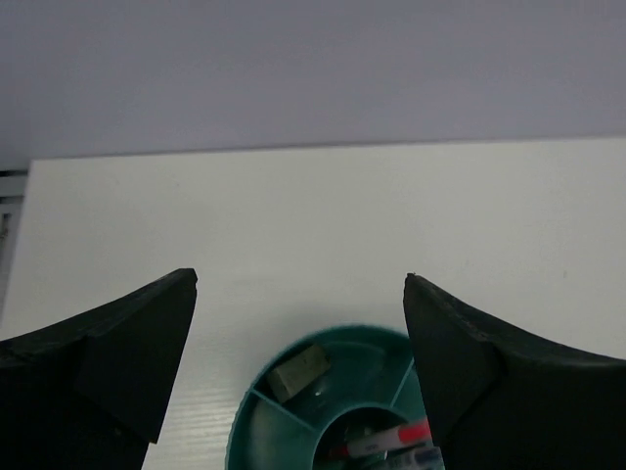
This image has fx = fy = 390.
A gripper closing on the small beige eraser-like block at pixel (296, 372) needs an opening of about 1.9 cm.
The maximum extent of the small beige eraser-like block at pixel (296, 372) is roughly 4.0 cm.
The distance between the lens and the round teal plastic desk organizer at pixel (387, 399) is 21.2 cm.
